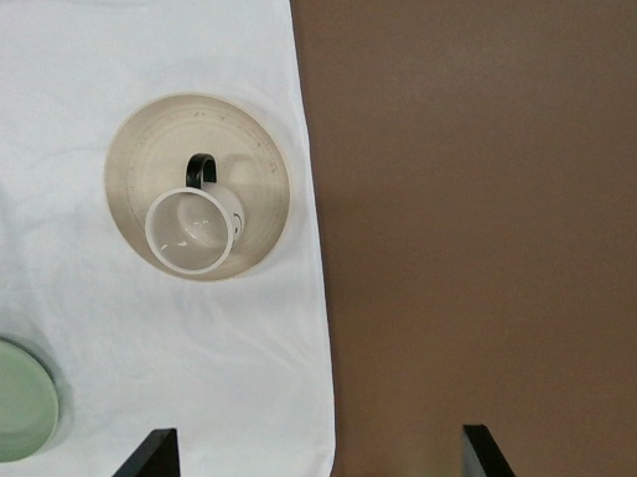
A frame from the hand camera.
Q: Give me the depth of the mug at pixel (192,228). No need to be exact.
A: Depth: 611 millimetres.
Q: Work out how far pixel (460,364) is from the camera's viewpoint. No need to be exact.
A: Looks like 625 millimetres.
Q: what depth is pixel (351,200) at
No need to be exact.
A: Close to 592 millimetres.
Q: What is the distance between the camera and pixel (360,84)? No need to be exact.
A: I'd estimate 561 millimetres.
Q: What is the depth value of pixel (192,52)? No need to be exact.
A: About 570 millimetres from the camera.
Q: Check which of pixel (470,356) and pixel (594,65) is farther from the camera.
A: Pixel (470,356), it's more distant.
